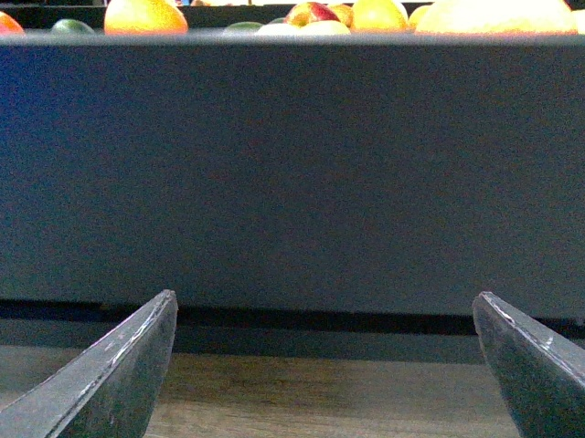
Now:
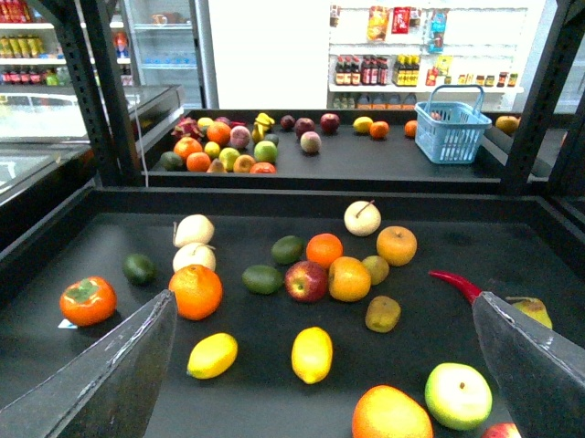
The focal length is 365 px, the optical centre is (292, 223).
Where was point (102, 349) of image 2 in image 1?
on the gripper
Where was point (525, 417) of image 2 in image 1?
on the gripper
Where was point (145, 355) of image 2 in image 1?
on the gripper
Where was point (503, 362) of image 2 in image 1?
on the gripper
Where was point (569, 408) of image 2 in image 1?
on the gripper
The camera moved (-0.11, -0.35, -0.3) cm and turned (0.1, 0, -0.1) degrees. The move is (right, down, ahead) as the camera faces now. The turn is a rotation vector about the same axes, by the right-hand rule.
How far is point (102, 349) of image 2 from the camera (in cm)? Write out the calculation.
Same point in image 1: it moves with the camera, so can't triangulate
Estimated depth: about 7.5 cm
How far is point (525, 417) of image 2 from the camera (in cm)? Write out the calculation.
Same point in image 1: it moves with the camera, so can't triangulate
Estimated depth: about 8.3 cm
